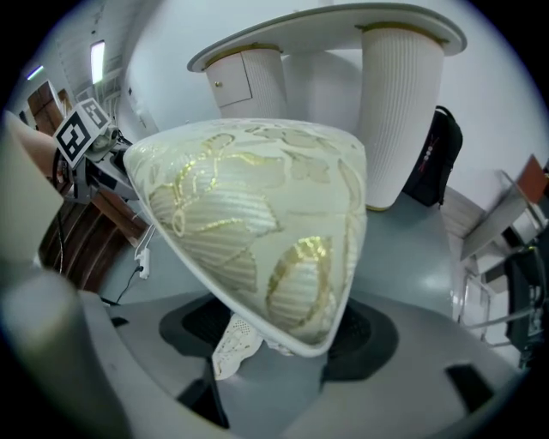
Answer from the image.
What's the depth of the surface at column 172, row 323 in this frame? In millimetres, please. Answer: 59
